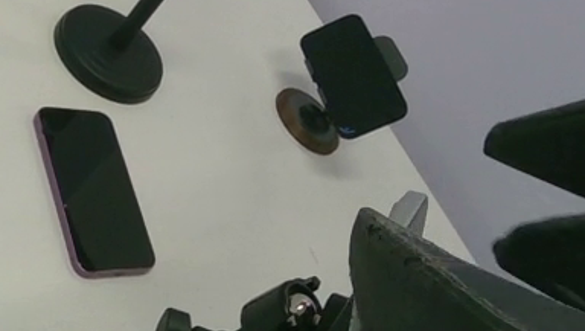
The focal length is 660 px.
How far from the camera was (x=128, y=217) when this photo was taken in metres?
0.51

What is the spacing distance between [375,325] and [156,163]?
18.20 inches

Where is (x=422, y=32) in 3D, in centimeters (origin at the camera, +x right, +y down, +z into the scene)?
(17.4, -18.3, 94.9)

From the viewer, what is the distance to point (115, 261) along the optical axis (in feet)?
1.56

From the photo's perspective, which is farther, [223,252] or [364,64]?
[364,64]

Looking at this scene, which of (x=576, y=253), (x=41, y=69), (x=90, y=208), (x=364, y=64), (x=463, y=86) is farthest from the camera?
(x=463, y=86)

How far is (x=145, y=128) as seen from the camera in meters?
0.59

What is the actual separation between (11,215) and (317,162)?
15.34 inches

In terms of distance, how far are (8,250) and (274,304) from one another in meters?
0.23

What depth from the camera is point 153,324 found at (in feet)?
1.56

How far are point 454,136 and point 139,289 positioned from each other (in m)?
0.56

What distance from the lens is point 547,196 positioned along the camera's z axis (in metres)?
0.86

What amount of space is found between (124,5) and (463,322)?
643 mm

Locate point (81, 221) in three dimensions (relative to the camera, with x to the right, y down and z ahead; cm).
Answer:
(-15.6, 4.2, 47.1)

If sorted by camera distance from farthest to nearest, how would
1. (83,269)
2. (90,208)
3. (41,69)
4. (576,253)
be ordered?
(41,69), (90,208), (83,269), (576,253)

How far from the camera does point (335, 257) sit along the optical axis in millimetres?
681

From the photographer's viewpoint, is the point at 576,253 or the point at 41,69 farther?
the point at 41,69

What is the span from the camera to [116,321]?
1.492ft

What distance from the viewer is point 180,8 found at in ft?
2.45

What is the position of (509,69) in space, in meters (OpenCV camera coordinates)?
(0.265, -0.121, 0.882)

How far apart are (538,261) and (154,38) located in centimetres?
55.6

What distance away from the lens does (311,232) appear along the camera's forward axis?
2.224ft

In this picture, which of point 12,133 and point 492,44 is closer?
point 12,133
